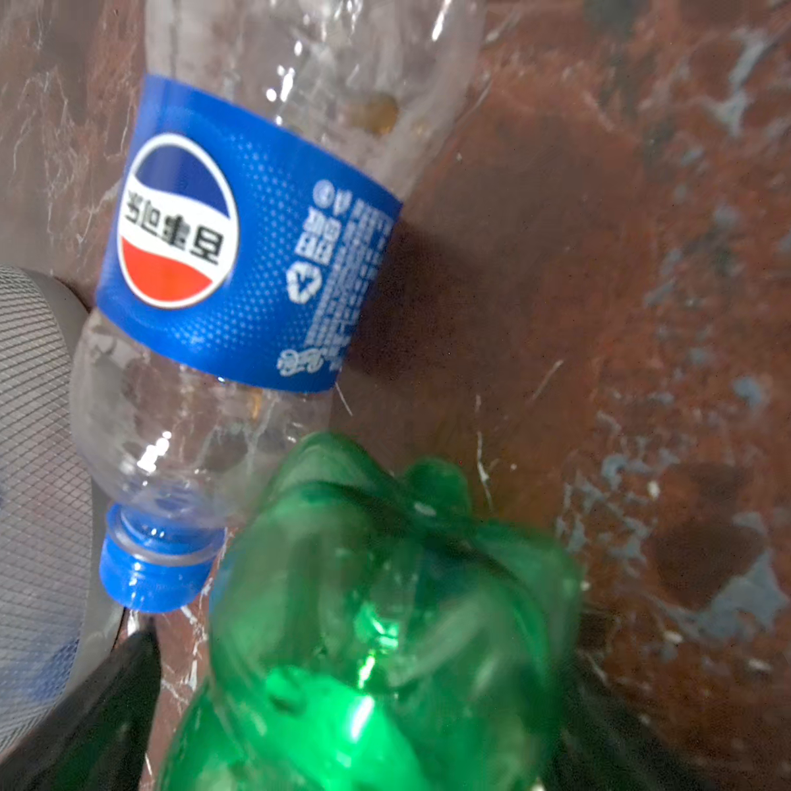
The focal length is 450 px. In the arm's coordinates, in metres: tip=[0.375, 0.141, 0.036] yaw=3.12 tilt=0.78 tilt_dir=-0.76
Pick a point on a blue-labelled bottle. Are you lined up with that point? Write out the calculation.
Blue-labelled bottle: at (300, 100)
Spot straight below the gripper: (390, 608)
Error right in the image: about 0.013 m, ignoring height (the point only appears left of the landing spot because of the viewpoint)
Error up in the image: about 0.094 m
Image right, in the arm's axes = (cos(yaw), sin(yaw)) = (cos(3.12), sin(3.12)) = (-1.000, 0.022)
Image up, in the arm's axes = (-sin(yaw), cos(yaw)) = (-0.022, -1.000)
Move = error right * image right + error up * image up = 0.013 * (-1.000, 0.022) + 0.094 * (-0.022, -1.000) = (-0.015, -0.094) m
New position = tip + move = (0.375, 0.141) + (-0.015, -0.094) = (0.360, 0.047) m
Length of the move = sqrt((-0.015)^2 + (-0.094)^2) = 0.095 m
Lined up (within 0.02 m)? 0.095 >= 0.02, so no
